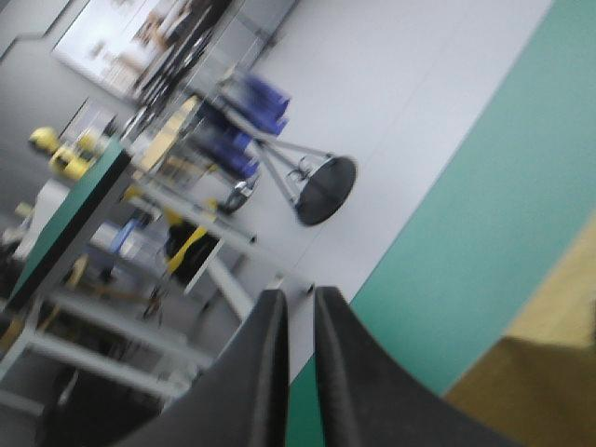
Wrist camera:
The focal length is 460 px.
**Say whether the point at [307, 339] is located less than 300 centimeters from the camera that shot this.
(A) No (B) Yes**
B

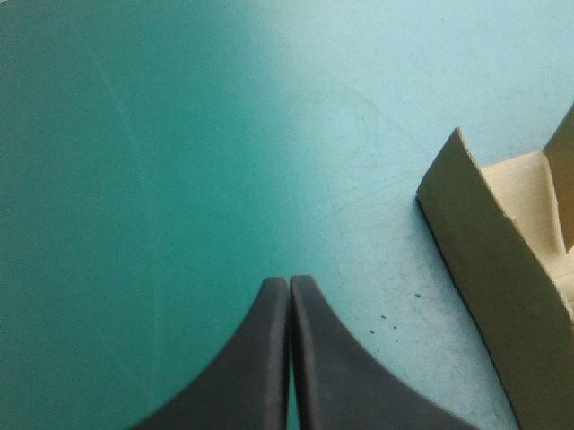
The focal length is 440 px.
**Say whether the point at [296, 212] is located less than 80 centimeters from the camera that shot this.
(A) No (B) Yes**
B

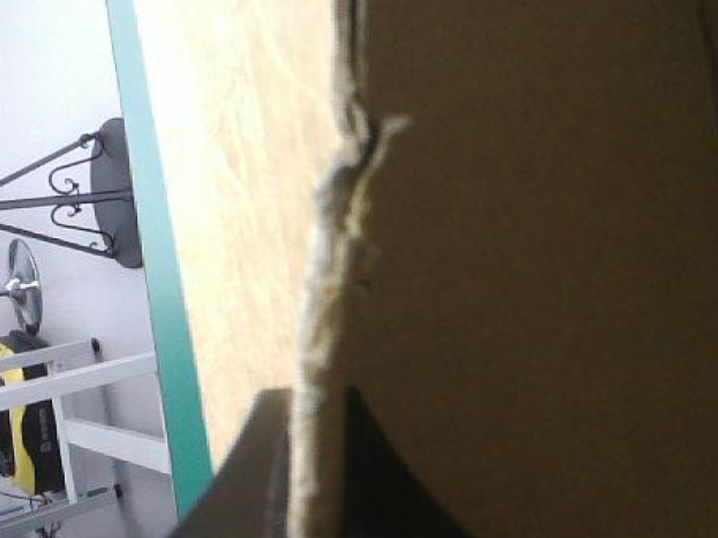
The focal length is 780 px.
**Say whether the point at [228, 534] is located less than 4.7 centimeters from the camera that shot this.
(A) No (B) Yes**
A

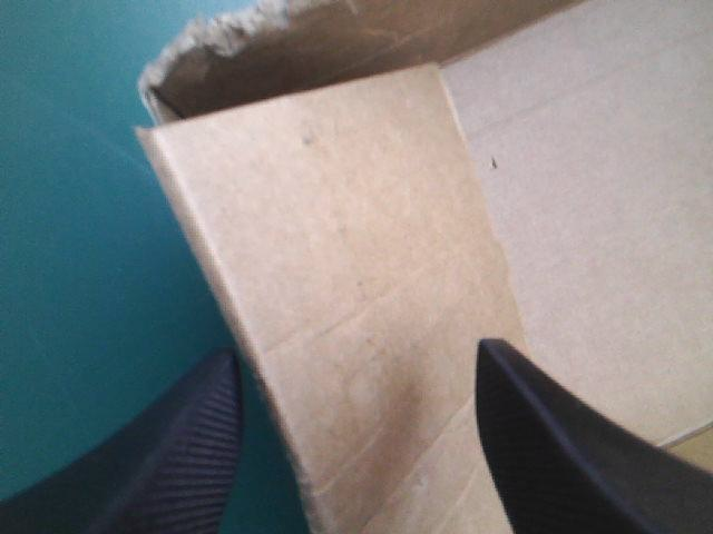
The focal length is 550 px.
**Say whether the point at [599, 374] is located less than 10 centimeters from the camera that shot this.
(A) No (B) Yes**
A

